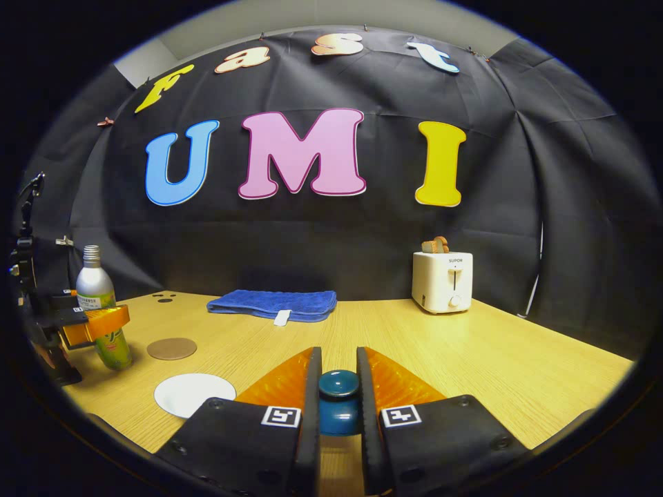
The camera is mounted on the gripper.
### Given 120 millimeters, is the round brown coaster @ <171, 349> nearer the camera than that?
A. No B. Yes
A. No

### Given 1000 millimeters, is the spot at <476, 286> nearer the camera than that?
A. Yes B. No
A. Yes

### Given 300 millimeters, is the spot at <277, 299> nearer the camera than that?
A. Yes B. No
B. No

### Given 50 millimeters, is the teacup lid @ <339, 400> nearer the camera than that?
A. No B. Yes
A. No

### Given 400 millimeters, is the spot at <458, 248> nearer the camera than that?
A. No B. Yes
A. No

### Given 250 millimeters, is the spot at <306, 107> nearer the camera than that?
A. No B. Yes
A. No

